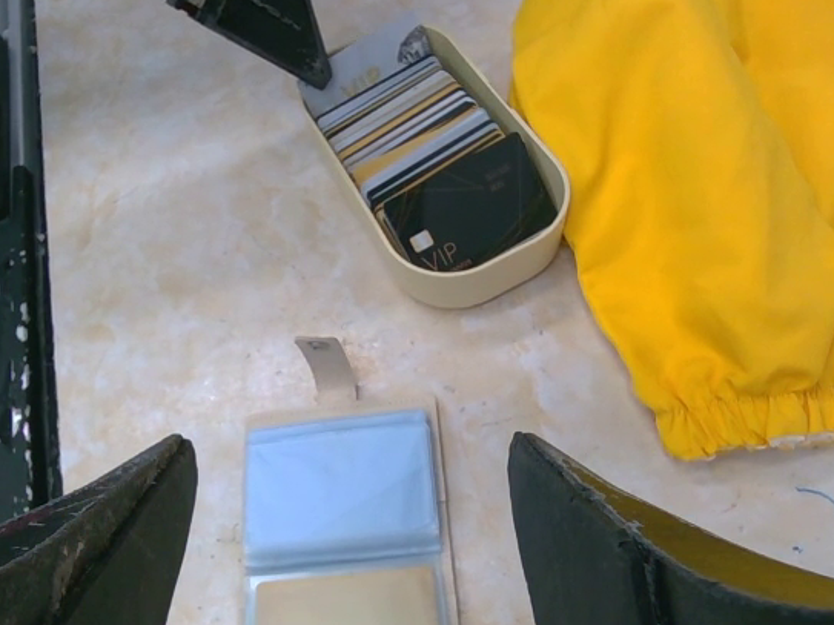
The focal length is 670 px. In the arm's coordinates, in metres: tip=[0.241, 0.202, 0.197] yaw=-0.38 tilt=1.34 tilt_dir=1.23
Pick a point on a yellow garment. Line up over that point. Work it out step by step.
Yellow garment: at (745, 140)
Spot straight below the gripper: (414, 577)
Offset right in the picture: about 0.166 m
Offset up in the picture: about 0.181 m
Picture right, in the arm's axes = (cos(yaw), sin(yaw)) = (cos(-0.38), sin(-0.38)) = (0.929, -0.371)
Picture up, in the arm's axes = (-sin(yaw), cos(yaw)) = (0.371, 0.929)
Move = offset right * picture right + offset up * picture up = 0.166 * (0.929, -0.371) + 0.181 * (0.371, 0.929) = (0.221, 0.107) m
New position = tip + move = (0.241, 0.202) + (0.221, 0.107) = (0.462, 0.309) m
Distance to move = sqrt(0.221^2 + 0.107^2) = 0.246 m
Lined up to begin with (within 0.02 m)? 0.246 >= 0.02, so no
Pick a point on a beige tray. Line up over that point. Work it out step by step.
Beige tray: at (461, 289)
Spot straight below the gripper: (414, 577)
Offset right in the picture: about 0.030 m
Offset up in the picture: about 0.137 m
Picture right, in the arm's axes = (cos(yaw), sin(yaw)) = (cos(-0.38), sin(-0.38)) = (0.929, -0.371)
Picture up, in the arm's axes = (-sin(yaw), cos(yaw)) = (0.371, 0.929)
Move = offset right * picture right + offset up * picture up = 0.030 * (0.929, -0.371) + 0.137 * (0.371, 0.929) = (0.079, 0.116) m
New position = tip + move = (0.241, 0.202) + (0.079, 0.116) = (0.320, 0.318) m
Distance to move = sqrt(0.079^2 + 0.116^2) = 0.140 m
Lined up to begin with (within 0.02 m)? 0.140 >= 0.02, so no
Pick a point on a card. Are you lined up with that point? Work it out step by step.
Card: at (393, 48)
Spot straight below the gripper: (414, 577)
Offset right in the picture: about -0.001 m
Offset up in the picture: about 0.312 m
Picture right, in the arm's axes = (cos(yaw), sin(yaw)) = (cos(-0.38), sin(-0.38)) = (0.929, -0.371)
Picture up, in the arm's axes = (-sin(yaw), cos(yaw)) = (0.371, 0.929)
Move = offset right * picture right + offset up * picture up = -0.001 * (0.929, -0.371) + 0.312 * (0.371, 0.929) = (0.115, 0.290) m
New position = tip + move = (0.241, 0.202) + (0.115, 0.290) = (0.356, 0.492) m
Distance to move = sqrt(0.115^2 + 0.290^2) = 0.312 m
Lined up (within 0.02 m)? 0.312 >= 0.02, so no
